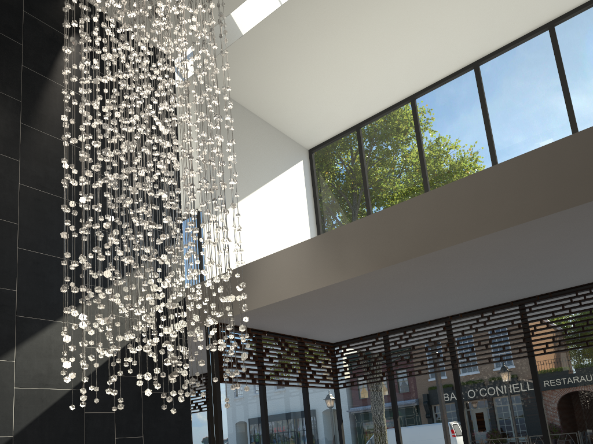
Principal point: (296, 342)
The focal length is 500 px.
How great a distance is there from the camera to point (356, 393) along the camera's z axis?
686 centimetres

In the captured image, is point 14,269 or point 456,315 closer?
point 14,269

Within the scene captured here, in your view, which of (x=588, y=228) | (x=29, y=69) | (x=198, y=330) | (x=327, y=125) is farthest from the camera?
(x=327, y=125)

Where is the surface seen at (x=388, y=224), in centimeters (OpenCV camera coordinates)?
(77, -98, 415)

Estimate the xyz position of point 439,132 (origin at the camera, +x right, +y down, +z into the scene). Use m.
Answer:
(1.87, -2.73, 6.50)

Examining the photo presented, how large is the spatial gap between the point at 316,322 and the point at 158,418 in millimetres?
2118

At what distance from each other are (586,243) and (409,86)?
377 centimetres

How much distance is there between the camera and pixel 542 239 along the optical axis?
150 inches

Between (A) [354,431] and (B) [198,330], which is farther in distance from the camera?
(A) [354,431]

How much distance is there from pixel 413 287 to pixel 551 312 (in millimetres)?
1762

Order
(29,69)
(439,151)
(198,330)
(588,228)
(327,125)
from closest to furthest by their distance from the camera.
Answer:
1. (198,330)
2. (588,228)
3. (29,69)
4. (439,151)
5. (327,125)

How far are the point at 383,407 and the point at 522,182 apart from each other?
3.69m

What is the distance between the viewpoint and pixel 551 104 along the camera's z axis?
5674 millimetres

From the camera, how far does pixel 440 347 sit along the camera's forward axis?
619 cm

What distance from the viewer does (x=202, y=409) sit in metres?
5.11

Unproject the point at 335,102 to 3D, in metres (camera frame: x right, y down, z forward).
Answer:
(0.53, -3.26, 6.78)

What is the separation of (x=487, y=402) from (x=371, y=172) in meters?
3.57

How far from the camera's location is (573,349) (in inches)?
205

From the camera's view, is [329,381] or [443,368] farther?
[329,381]

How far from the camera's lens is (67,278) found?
3.18 m

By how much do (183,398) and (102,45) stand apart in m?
4.00

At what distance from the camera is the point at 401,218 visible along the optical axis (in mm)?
4085

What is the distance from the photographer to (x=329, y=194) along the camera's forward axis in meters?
7.52
